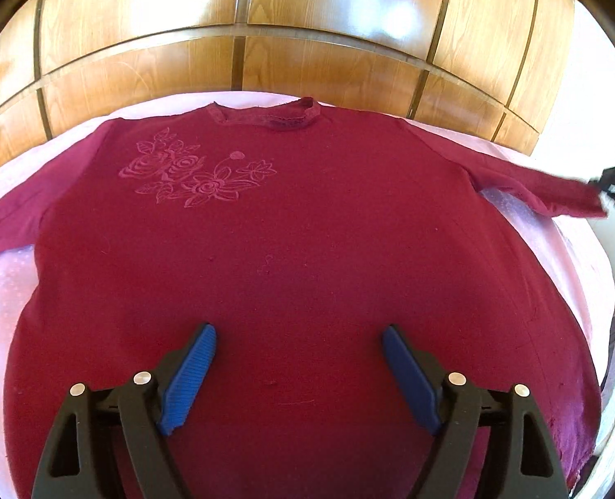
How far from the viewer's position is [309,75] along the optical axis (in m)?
0.38

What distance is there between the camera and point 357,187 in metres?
0.17

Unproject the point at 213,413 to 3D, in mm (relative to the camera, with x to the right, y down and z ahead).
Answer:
(-35, 62, 75)

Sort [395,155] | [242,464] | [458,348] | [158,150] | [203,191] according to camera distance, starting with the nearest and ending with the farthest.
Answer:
1. [242,464]
2. [458,348]
3. [203,191]
4. [158,150]
5. [395,155]

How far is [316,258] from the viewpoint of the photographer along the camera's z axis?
12.8 cm

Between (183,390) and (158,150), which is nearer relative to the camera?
(183,390)

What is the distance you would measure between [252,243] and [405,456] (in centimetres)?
12.5

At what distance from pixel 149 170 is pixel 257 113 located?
5.03 inches

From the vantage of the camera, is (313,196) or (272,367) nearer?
(272,367)

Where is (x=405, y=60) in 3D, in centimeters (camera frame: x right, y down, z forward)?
(20.2, -39.2, 38.1)

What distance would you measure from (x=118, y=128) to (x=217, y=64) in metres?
0.24

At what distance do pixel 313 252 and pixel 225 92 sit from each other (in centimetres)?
37.7

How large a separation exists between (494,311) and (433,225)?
72 mm

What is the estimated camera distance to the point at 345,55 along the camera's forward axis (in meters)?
0.36

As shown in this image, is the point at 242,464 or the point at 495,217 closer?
the point at 242,464

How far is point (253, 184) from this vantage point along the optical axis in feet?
0.52

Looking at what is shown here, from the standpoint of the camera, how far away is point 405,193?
6.87 inches

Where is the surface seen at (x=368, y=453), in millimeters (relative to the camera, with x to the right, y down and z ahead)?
(24, 78, 71)

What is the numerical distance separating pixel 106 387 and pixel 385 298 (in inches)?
5.43

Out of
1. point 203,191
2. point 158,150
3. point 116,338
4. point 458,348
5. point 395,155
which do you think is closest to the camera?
point 116,338

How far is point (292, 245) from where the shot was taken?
131 millimetres

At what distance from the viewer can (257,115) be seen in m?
0.23

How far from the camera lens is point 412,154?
220 millimetres
